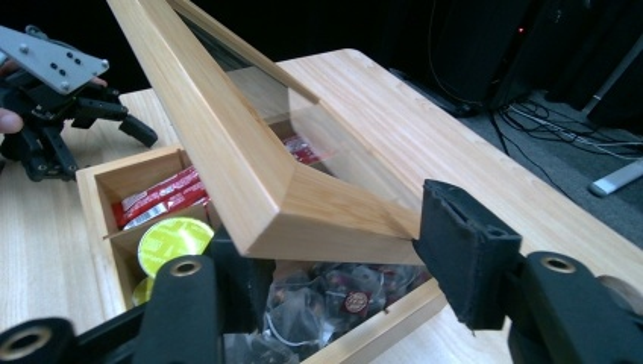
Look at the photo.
Q: What distance separates the spot at 65,90 from the camera?
A: Around 287 mm
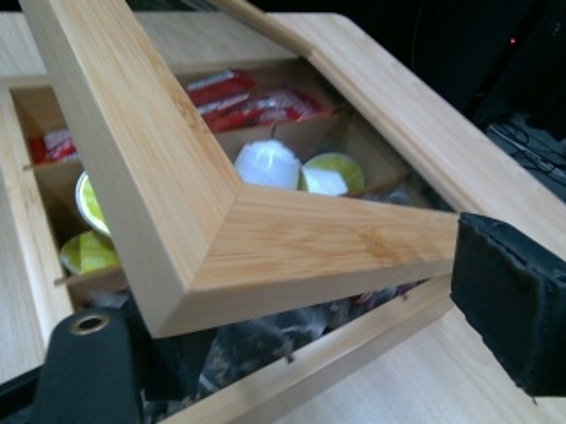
Q: What distance separates the spot at 351,340 from the camera?
A: Around 169 mm
